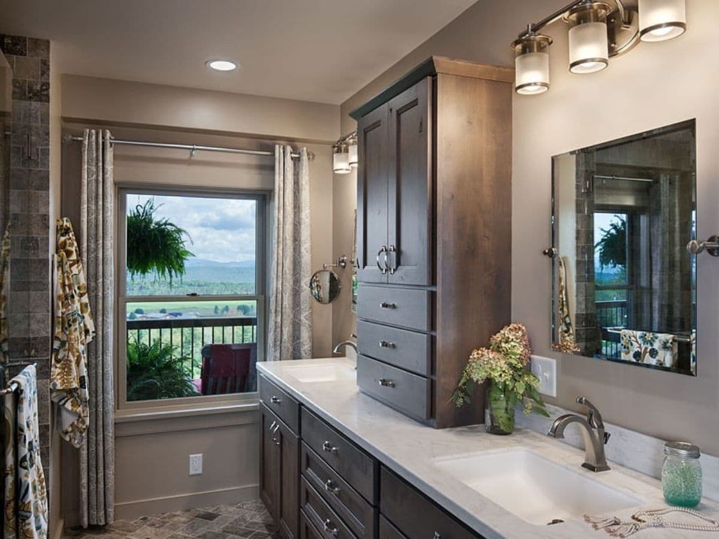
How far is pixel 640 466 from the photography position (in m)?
1.70

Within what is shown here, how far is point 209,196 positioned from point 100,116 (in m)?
0.81

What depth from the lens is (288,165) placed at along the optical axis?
380cm

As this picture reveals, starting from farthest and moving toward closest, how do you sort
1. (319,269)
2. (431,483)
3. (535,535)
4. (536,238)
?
(319,269) → (536,238) → (431,483) → (535,535)

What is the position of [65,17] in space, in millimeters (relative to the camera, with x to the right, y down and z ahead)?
(-1292, -1108, 2580)

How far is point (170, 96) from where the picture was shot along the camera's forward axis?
3.53 meters

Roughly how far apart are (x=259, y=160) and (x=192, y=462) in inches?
78.0

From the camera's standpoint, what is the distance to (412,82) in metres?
2.23

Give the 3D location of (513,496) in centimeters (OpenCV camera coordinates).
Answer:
(47, 70, 181)

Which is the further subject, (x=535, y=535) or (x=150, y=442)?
(x=150, y=442)

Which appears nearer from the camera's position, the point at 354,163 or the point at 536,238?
the point at 536,238

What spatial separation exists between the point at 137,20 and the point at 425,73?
53.8 inches

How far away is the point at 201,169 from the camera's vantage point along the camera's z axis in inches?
147

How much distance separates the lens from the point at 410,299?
89.1 inches

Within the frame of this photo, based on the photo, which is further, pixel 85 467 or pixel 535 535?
pixel 85 467

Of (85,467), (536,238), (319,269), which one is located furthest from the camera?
(319,269)

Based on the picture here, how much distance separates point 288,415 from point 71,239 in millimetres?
1516

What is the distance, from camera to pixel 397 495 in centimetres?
179

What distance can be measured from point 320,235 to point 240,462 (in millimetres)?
1595

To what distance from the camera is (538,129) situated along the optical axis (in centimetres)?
212

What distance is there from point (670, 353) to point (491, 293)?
716 millimetres

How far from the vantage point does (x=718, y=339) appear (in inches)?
58.3

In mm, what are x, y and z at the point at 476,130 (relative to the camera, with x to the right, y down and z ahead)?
(437, -518, 2189)
